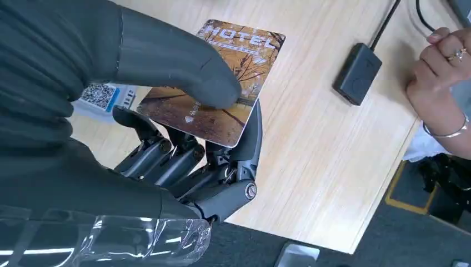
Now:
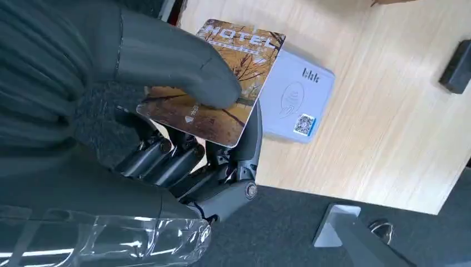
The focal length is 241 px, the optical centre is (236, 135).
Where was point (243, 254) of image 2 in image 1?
out of view
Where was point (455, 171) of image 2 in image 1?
[369, 202]
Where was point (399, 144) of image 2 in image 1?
[285, 155]
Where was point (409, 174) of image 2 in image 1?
[306, 197]
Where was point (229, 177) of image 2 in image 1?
moved
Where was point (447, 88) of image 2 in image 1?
[344, 96]
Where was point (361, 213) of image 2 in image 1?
[319, 256]
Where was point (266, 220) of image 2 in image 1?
[209, 255]
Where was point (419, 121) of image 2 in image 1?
[312, 131]
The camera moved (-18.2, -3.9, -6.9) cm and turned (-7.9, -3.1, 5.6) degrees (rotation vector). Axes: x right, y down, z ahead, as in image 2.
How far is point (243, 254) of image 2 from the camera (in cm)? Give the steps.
In image 1: out of view, so can't triangulate
Depth by eye ≈ 134.0 cm
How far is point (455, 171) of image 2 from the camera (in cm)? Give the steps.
In image 1: (369, 202)
Lens distortion: small
Corrected for the turn = (369, 202) rotated by (7.9, 3.1, -5.6) degrees = (387, 155)
Shift in x = 387 - 455 = -68 px
Pixels from centre = 387 - 236 = 151 px
Depth = (focal length × move right - pixels from centre × move ahead) / shift = (241 × (-18.2) - 151 × (-6.9)) / (-68) = (-4386.2 - (-1041.9)) / (-68) = -3344.3 / (-68) = 49.2 cm
